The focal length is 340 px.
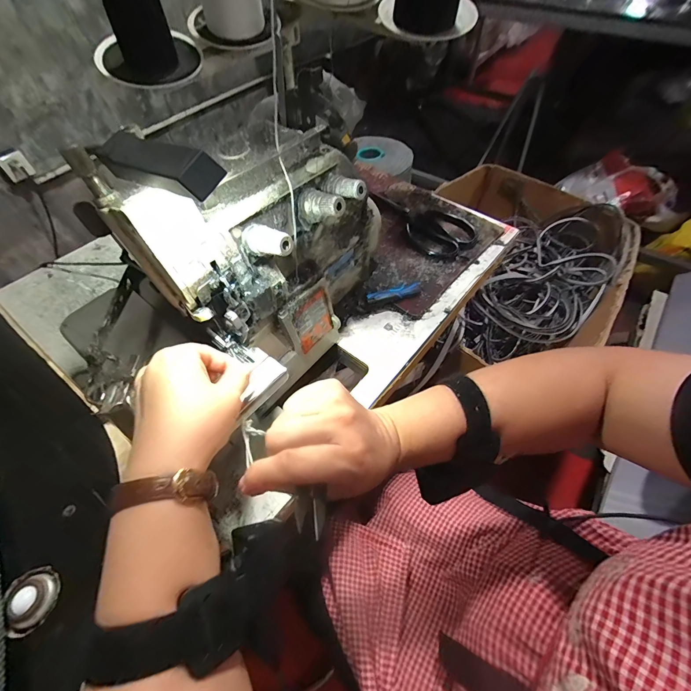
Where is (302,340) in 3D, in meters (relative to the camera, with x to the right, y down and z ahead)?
(-0.049, -0.005, 0.390)

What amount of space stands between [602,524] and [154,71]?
77.5 cm

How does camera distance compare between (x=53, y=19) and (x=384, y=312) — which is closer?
(x=384, y=312)

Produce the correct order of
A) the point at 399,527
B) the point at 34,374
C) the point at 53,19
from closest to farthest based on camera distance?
the point at 34,374, the point at 399,527, the point at 53,19

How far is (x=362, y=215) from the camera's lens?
395 mm

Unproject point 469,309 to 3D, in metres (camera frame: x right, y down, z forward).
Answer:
(0.315, -0.091, 0.866)

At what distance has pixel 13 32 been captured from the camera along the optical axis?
3.737ft

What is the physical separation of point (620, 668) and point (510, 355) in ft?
2.29

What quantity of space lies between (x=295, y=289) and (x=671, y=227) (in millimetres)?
1805

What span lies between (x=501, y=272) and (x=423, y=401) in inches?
27.13

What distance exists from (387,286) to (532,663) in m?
0.44

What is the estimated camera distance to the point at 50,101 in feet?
4.31

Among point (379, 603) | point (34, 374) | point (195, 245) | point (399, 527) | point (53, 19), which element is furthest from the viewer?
point (53, 19)

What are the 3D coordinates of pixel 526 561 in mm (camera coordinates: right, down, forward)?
(207, 246, 390)

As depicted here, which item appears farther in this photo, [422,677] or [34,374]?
[422,677]

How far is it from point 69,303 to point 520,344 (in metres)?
0.86

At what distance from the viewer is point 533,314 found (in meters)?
0.80

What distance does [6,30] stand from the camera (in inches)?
44.24

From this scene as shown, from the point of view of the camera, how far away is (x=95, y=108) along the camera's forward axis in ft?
4.68

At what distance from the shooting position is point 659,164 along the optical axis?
1414 millimetres

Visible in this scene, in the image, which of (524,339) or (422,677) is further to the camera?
(524,339)

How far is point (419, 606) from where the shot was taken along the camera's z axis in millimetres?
457

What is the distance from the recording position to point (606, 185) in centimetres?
139.0
